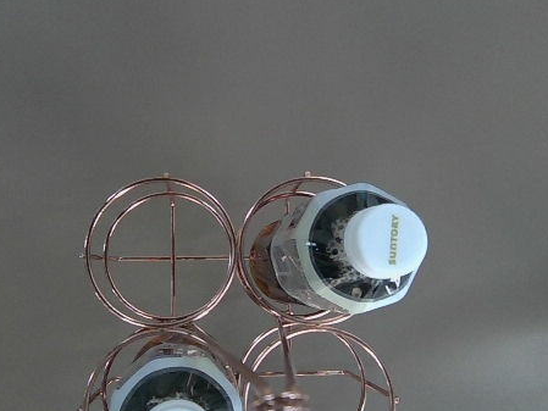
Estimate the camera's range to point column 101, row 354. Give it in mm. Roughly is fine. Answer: 505 millimetres
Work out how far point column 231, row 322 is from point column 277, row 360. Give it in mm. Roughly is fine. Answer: 55 millimetres
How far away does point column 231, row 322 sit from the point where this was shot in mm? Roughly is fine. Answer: 521 millimetres
